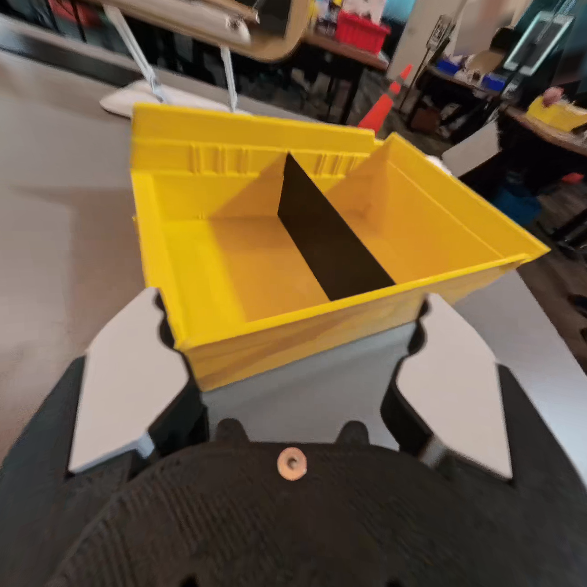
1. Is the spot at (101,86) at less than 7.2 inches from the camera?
nope
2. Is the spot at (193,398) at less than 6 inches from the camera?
yep
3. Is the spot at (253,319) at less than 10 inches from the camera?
yep
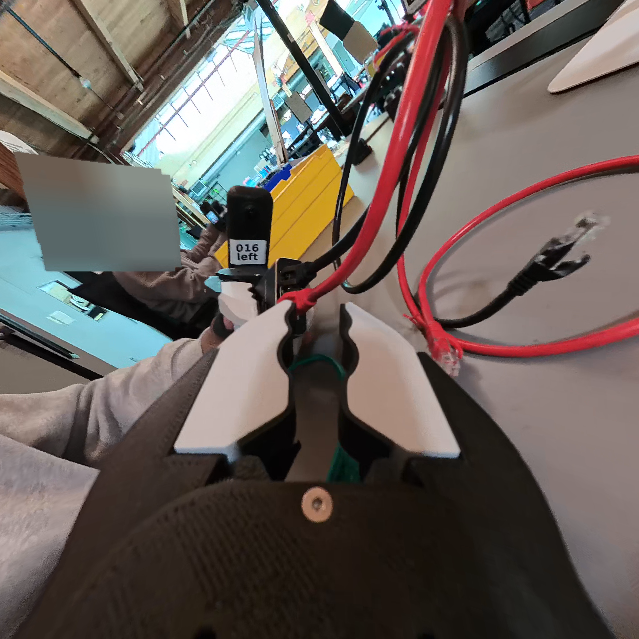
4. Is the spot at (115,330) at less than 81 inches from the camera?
nope
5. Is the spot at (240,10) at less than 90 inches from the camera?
nope
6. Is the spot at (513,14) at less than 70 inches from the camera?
nope
